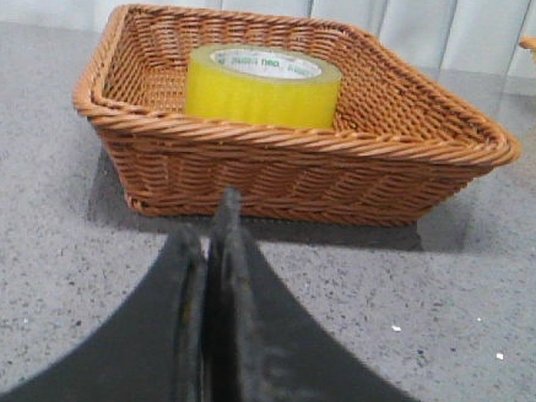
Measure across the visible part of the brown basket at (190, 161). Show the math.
Real size ≈ 23.8 cm
Edges: (73, 105), (512, 136)
Size in pixels = √((512 − 73)² + (136 − 105)²) = 440 px
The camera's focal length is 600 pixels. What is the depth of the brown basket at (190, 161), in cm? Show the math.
Depth = focal length × real size / size in pixels = 600 × 23.8 / 440 = 32.5 cm
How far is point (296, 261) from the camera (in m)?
0.311
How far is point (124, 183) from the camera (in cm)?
33.0
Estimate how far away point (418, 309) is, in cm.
28.6
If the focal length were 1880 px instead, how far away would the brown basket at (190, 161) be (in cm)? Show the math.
Depth = focal length × real size / size in pixels = 1880 × 23.8 / 440 = 101.7 cm
